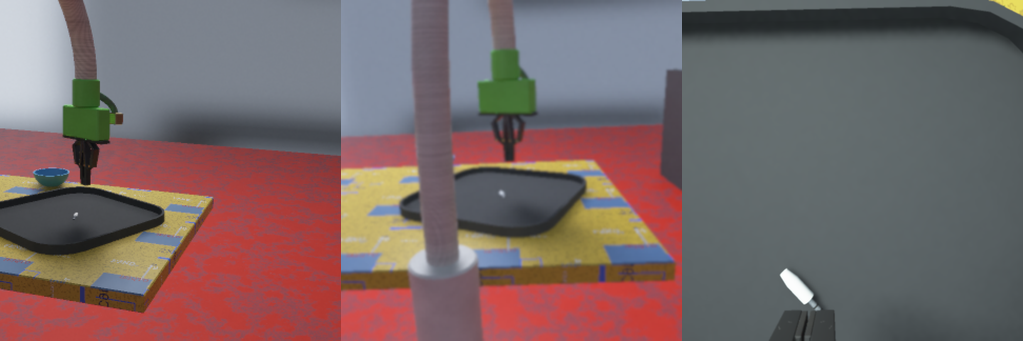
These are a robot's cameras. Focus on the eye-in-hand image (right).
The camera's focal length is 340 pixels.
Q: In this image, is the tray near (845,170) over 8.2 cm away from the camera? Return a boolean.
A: True
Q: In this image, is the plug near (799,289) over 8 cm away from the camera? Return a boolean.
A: True
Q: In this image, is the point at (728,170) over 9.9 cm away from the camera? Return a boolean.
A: True
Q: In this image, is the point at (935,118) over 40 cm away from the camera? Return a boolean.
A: False
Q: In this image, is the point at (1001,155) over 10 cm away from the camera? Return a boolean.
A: True
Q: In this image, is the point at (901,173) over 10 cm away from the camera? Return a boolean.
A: True
